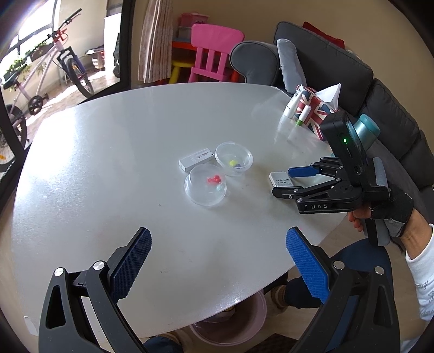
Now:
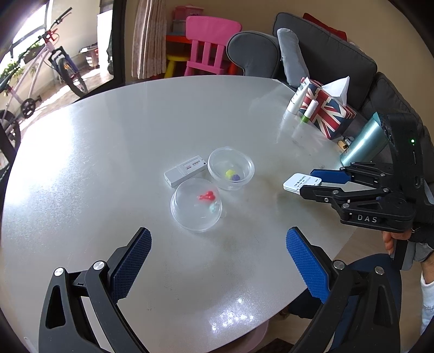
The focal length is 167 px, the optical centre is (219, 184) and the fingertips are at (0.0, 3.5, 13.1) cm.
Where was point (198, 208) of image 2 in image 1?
[207, 188]
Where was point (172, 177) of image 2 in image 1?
[186, 163]
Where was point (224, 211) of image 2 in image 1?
[228, 191]
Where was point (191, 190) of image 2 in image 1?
[201, 174]
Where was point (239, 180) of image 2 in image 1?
[241, 167]
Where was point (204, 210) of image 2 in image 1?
[212, 189]
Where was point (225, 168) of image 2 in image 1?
[229, 159]
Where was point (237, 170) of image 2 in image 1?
[238, 160]
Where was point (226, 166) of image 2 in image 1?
[229, 157]
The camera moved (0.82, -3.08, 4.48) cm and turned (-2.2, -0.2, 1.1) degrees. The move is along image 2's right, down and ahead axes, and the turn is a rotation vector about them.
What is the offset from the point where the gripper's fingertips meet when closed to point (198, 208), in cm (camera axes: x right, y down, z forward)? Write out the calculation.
Same point in image 1: (207, 188)
Lens distortion: small
Without the rotation = (207, 188) rotated by (2.2, 0.2, -1.1) degrees = (208, 182)
Shift in y = 182 − 208 = -26 px
Pixels from centre = 182 − 184 = -2 px
Depth = (focal length × move down − pixels from centre × move ahead) ÷ shift = (167 × (-3.08) − (-2) × 4.48) ÷ (-26) = (-514.36 − (-8.96)) ÷ (-26) = -505.4 ÷ (-26) = 19.4 cm
Right of the camera = (x − centre x) × depth ÷ focal length = (198 − 219) × 19.4 ÷ 167 = -2.4 cm
Down from the camera = (y − centre y) × depth ÷ focal length = (208 − 184) × 19.4 ÷ 167 = 2.8 cm
From the fingertips = (right, down, depth) − fingertips = (-2.4, 2.8, 19.4) − (0.0, 3.5, 13.1) = (-2.4, -0.7, 6.3) cm
Would closing now pinch that exact spot? no
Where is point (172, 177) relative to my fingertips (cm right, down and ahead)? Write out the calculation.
Same point in image 1: (186, 163)
Lens distortion: small
Without the rotation = (186, 163) rotated by (2.2, 0.2, -1.1) degrees = (186, 157)
Shift in y = 157 − 177 = -20 px
Pixels from centre = 157 − 184 = -27 px
Depth = (focal length × move down − pixels from centre × move ahead) ÷ shift = (167 × (-3.08) − (-27) × 4.48) ÷ (-20) = (-514.36 − (-120.96)) ÷ (-20) = -393.4 ÷ (-20) = 19.7 cm
Right of the camera = (x − centre x) × depth ÷ focal length = (172 − 219) × 19.7 ÷ 167 = -5.5 cm
Down from the camera = (y − centre y) × depth ÷ focal length = (177 − 184) × 19.7 ÷ 167 = -0.8 cm
From the fingertips = (right, down, depth) − fingertips = (-5.5, -0.8, 19.7) − (0.0, 3.5, 13.1) = (-5.5, -4.3, 6.6) cm
Would closing now pinch that exact spot? no
